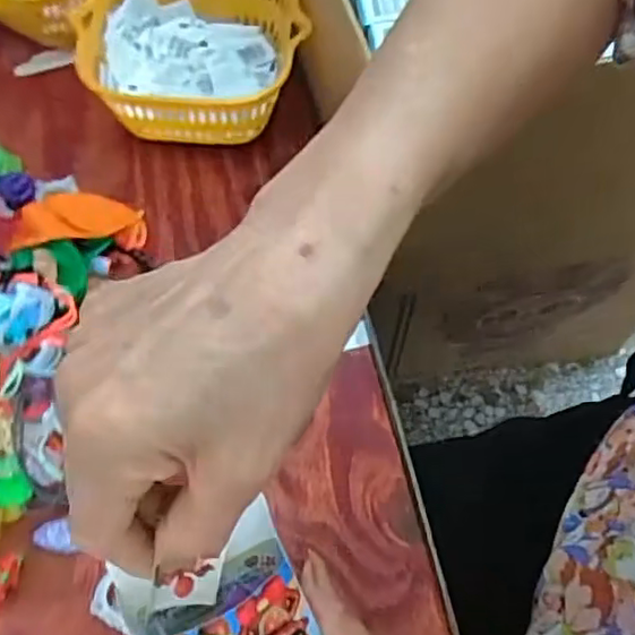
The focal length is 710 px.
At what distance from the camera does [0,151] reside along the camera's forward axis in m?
0.494

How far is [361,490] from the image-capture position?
387 mm

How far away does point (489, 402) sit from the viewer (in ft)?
3.576

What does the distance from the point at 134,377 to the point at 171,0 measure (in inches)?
16.41

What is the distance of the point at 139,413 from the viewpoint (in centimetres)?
19.3

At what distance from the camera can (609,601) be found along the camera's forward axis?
0.348 meters

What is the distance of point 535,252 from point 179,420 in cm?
43.2

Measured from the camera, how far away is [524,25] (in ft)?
0.861

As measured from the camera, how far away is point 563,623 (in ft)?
1.169

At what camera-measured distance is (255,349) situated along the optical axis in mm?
201

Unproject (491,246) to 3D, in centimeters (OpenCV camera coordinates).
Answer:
(13.2, -5.1, 55.5)

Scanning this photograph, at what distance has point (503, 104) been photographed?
0.881 feet

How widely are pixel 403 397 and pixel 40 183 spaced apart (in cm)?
72.1

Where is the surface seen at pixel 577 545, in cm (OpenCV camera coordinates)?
(14.2, 12.5, 37.5)

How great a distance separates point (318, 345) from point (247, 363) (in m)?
0.023

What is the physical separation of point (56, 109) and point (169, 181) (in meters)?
0.116

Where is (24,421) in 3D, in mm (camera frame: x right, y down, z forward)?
(-163, 59, 389)
